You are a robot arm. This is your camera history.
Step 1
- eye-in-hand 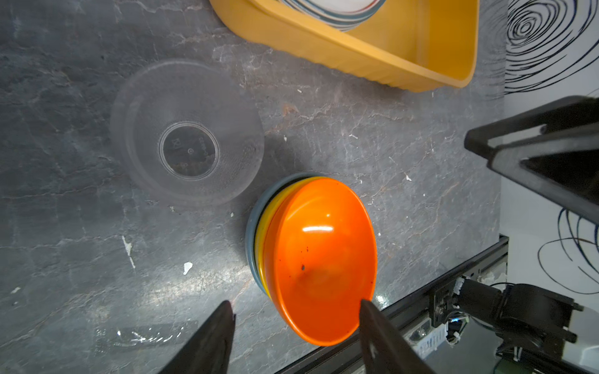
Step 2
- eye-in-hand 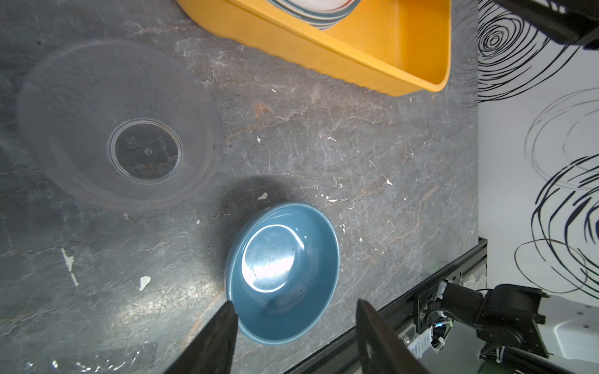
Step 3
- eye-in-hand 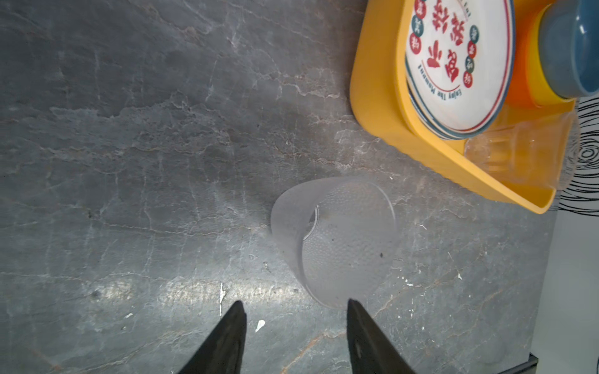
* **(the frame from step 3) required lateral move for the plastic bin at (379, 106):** right
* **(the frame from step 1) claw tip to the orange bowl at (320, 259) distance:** 4.5 inches
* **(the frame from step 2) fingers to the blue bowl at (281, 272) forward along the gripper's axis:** 4.1 inches
